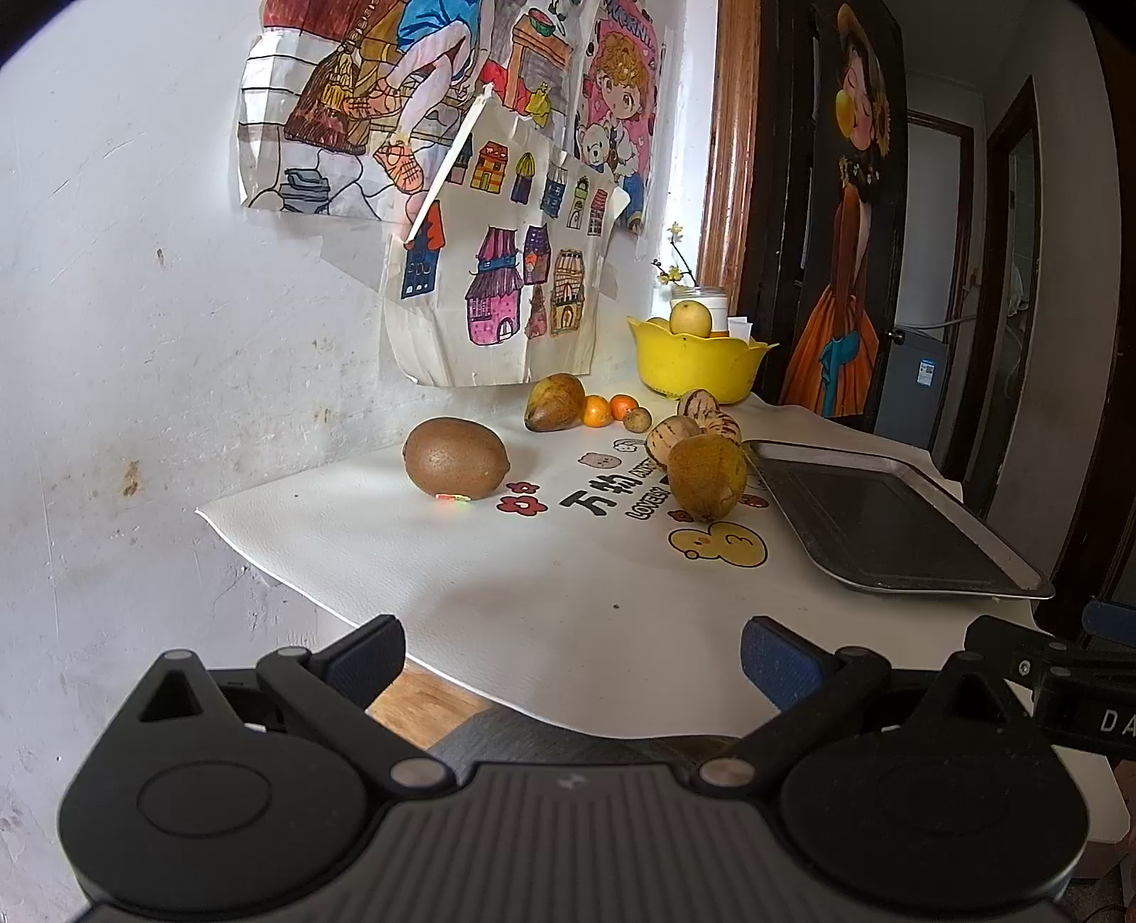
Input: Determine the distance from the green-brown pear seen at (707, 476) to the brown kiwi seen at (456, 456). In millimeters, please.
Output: about 150 mm
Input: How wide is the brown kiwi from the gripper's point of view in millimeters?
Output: about 45 mm
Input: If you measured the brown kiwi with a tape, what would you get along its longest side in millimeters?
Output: about 65 mm
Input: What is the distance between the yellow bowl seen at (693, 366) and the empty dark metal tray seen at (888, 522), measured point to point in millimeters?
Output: about 357 mm
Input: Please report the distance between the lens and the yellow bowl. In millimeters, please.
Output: about 657 mm
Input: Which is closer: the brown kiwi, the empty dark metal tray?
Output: the brown kiwi
